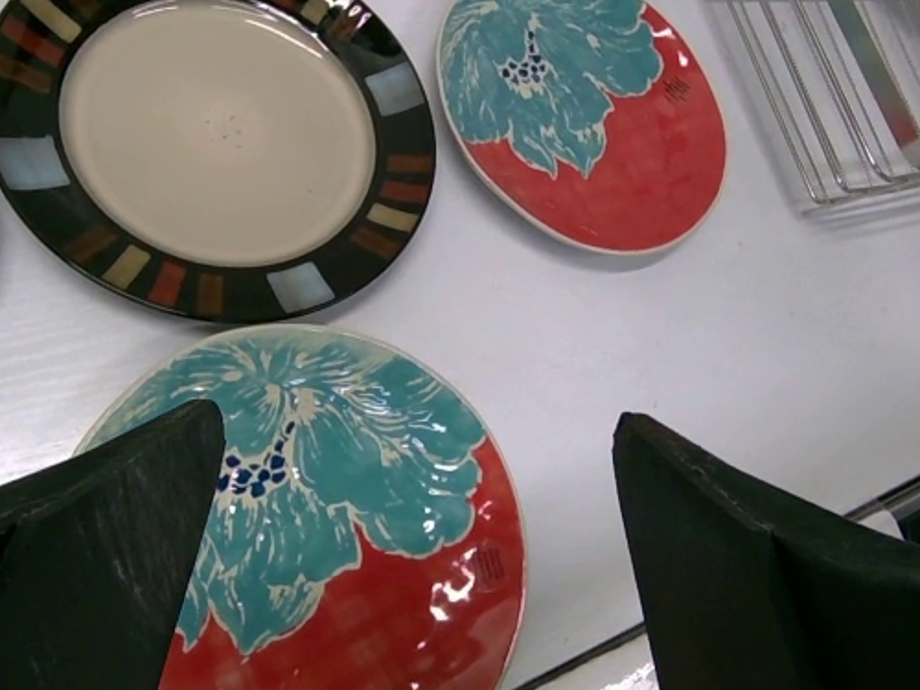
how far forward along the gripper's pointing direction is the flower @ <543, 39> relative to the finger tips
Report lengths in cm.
About 37.8 cm.
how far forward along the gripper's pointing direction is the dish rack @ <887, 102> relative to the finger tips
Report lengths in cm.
About 32.3 cm.
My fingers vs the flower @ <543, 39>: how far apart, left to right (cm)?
6.9 cm to the right.
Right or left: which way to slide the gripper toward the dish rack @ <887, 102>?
Right.
